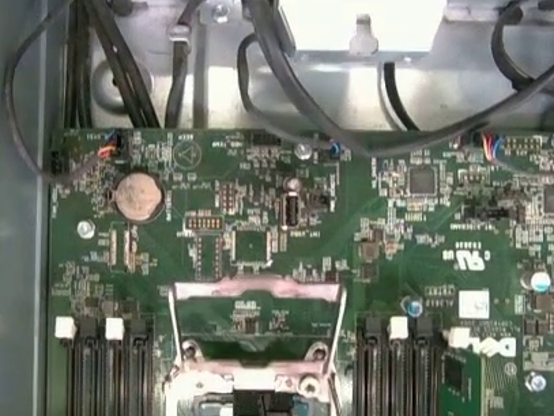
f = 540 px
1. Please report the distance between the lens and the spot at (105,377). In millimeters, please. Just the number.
227
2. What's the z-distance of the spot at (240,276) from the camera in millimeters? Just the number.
235
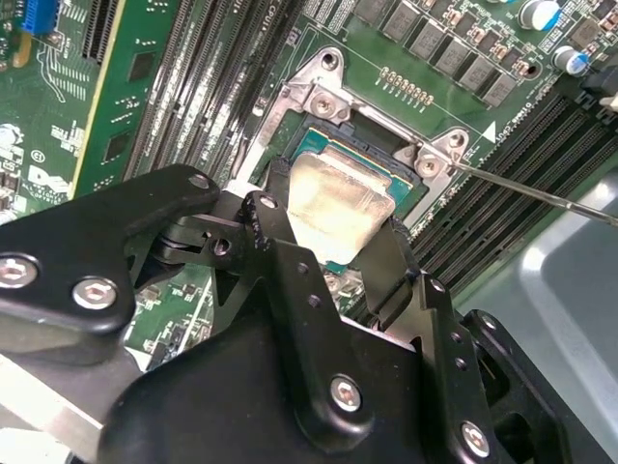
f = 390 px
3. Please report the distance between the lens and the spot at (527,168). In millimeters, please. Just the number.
149
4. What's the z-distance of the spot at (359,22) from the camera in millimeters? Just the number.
121
